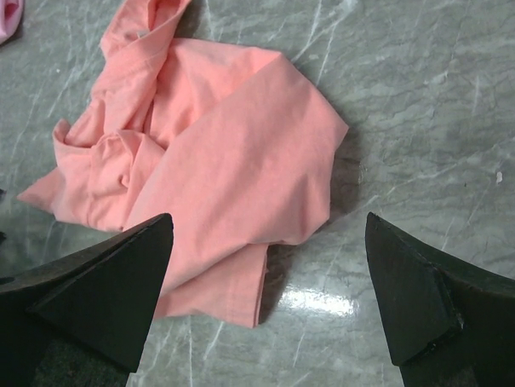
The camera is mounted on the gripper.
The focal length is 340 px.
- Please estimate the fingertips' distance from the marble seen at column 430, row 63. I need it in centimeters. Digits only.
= 19.2
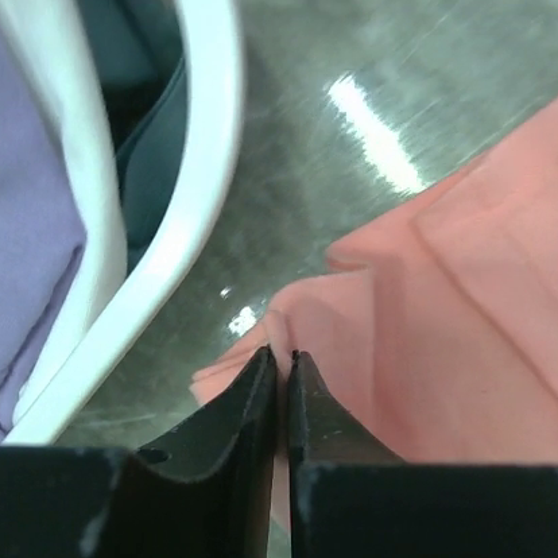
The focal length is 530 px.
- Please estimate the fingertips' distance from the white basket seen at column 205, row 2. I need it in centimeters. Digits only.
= 9.0
